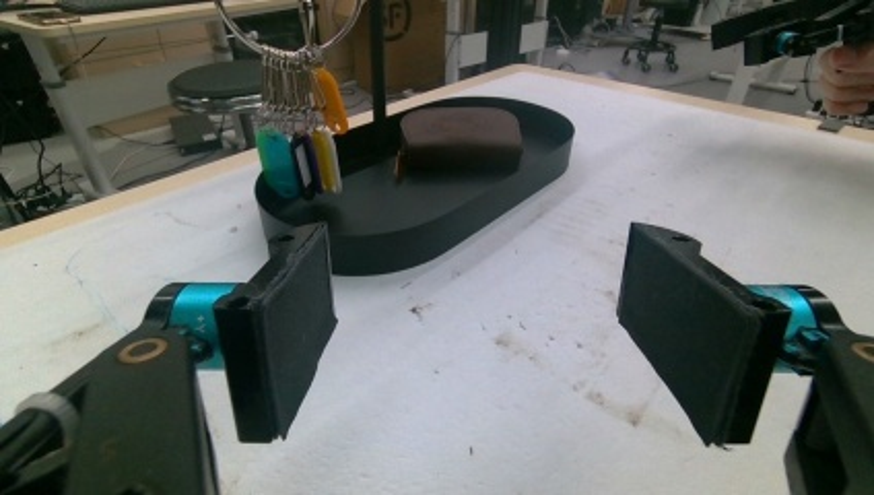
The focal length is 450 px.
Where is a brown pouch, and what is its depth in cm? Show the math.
Pixel: (460, 139)
Edges: (401, 144), (520, 137)
Apparent size = sqrt((520 - 401)^2 + (144 - 137)^2) = 119 px
Actual size ≈ 10.3 cm
Distance from the camera = focal length * actual size / apparent size = 450 * 10.3 / 119 = 38.9 cm
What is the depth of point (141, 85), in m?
1.505
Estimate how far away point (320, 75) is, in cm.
28.7
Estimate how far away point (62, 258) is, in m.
0.290
